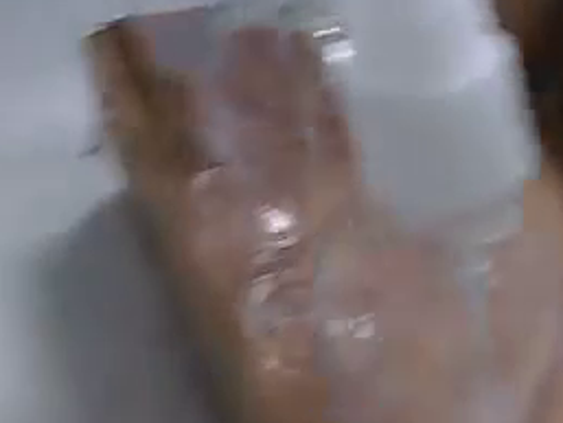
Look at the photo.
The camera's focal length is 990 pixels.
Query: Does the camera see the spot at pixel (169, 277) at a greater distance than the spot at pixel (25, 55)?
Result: No
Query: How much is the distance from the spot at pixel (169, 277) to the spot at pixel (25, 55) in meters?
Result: 0.104 meters
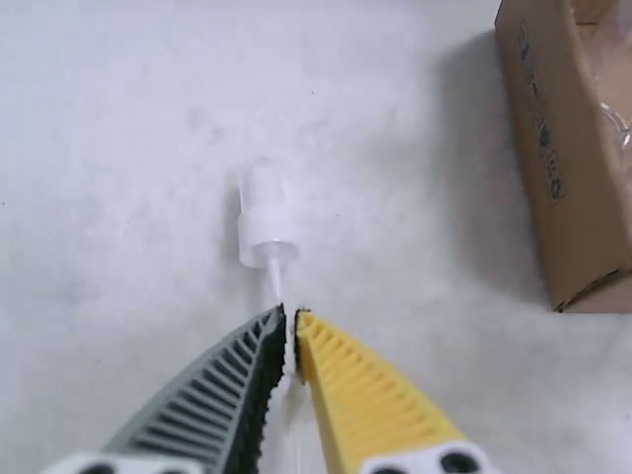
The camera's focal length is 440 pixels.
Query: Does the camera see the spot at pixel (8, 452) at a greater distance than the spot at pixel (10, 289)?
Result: No
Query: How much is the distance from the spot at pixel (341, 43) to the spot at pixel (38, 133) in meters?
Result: 0.149 meters
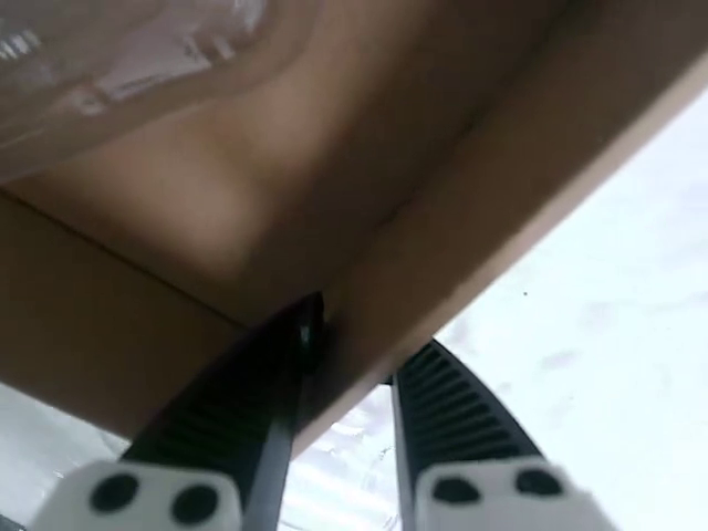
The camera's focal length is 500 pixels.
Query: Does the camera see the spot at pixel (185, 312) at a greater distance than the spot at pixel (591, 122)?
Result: Yes
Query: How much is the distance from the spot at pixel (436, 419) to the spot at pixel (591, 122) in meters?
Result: 0.061 meters
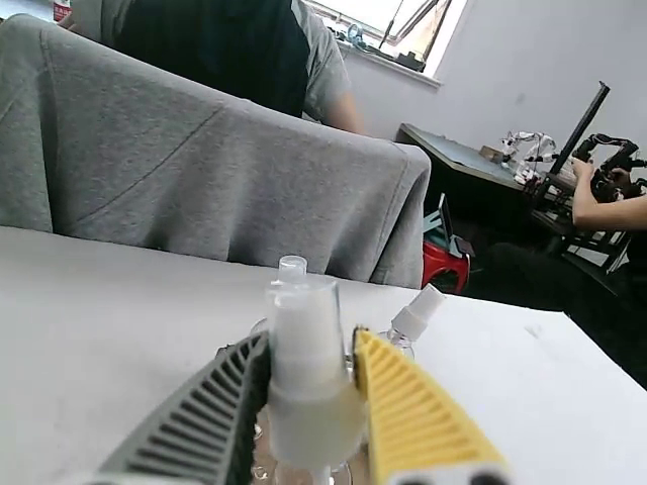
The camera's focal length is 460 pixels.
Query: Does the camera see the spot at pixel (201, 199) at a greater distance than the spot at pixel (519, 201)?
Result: No
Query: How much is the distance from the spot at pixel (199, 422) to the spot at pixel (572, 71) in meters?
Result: 2.542 meters
